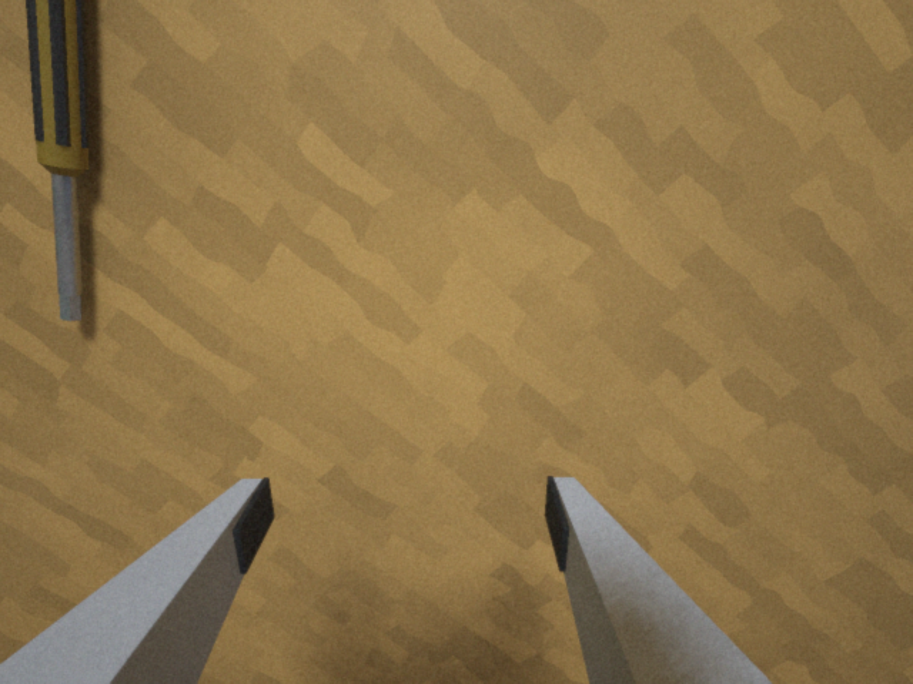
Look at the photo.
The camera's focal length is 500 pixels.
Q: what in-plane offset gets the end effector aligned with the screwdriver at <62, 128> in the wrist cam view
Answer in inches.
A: left 4.5 inches, up 3.2 inches
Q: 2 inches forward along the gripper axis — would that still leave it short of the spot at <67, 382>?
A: yes
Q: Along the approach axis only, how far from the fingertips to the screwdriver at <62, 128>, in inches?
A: 3.1 inches
